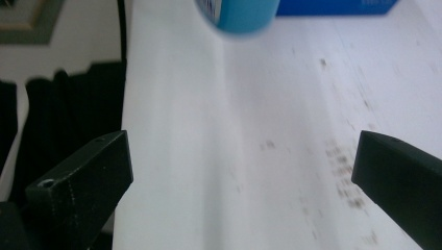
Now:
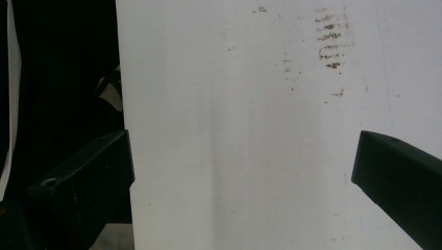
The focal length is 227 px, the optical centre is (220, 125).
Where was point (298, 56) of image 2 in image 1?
[316, 195]
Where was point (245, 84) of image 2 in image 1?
[259, 232]
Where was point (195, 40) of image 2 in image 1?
[201, 179]
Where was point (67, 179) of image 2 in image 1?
on the gripper
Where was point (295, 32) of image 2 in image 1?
[308, 168]
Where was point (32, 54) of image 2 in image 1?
[25, 184]
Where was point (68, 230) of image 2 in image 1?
on the gripper
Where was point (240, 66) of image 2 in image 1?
[251, 209]
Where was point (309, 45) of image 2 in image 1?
[325, 182]
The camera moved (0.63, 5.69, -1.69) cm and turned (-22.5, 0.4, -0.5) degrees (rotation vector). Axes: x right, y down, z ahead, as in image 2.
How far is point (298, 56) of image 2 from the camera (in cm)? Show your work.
Match in image 1: (316, 195)
Lens distortion: small
Without the rotation = (316, 195) rotated by (22.5, -0.4, 0.5) degrees = (310, 104)
Disparity in y = 104 - 56 = 48 px
Pixels from centre = 104 - 125 = -21 px
Depth = (focal length × move down - pixels from centre × move ahead) / disparity = (227 × 5.69 - (-21) × (-1.69)) / 48 = (1291.63 - 35.49) / 48 = 1256.14 / 48 = 26.2 cm
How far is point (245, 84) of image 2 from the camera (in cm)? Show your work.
Match in image 1: (259, 232)
Lens distortion: small
Without the rotation = (259, 232) rotated by (22.5, -0.4, 0.5) degrees = (253, 136)
Disparity in y = 136 - 84 = 52 px
Pixels from centre = 136 - 125 = 11 px
Depth = (focal length × move down - pixels from centre × move ahead) / disparity = (227 × 5.69 - 11 × (-1.69)) / 52 = (1291.63 - (-18.59)) / 52 = 1310.22 / 52 = 25.2 cm
